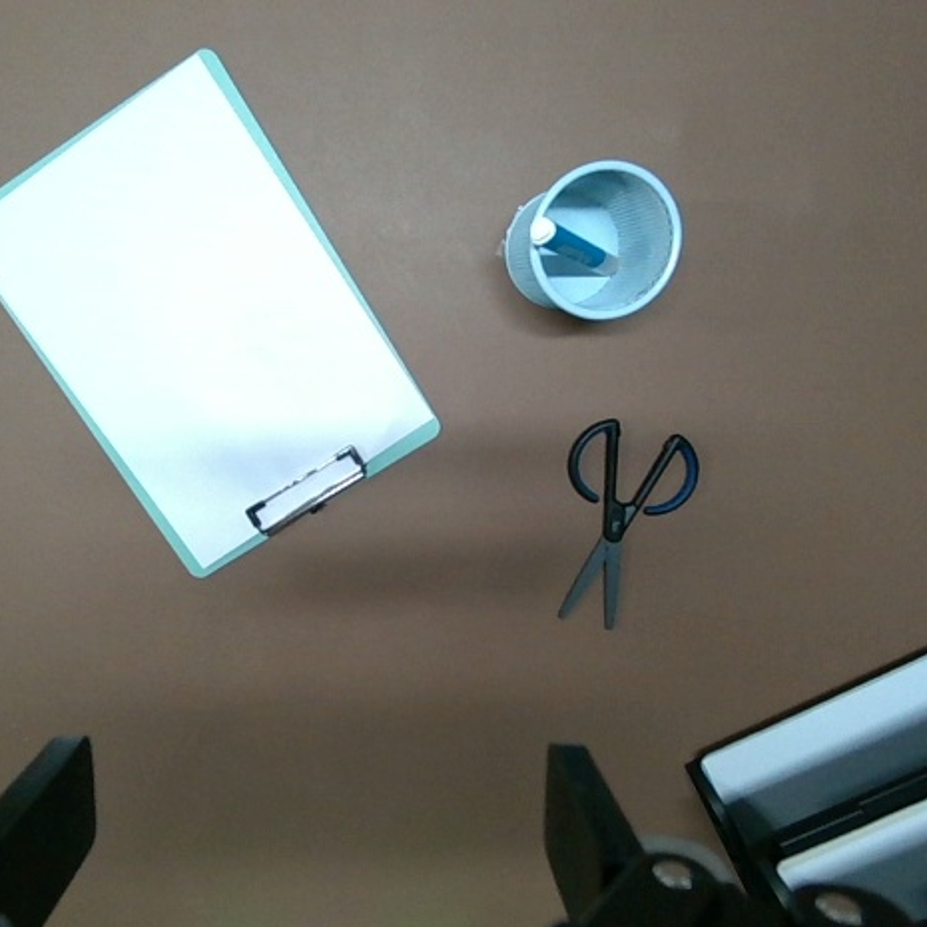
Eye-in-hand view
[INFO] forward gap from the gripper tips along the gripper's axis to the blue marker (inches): 13
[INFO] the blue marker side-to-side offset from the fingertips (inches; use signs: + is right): 5
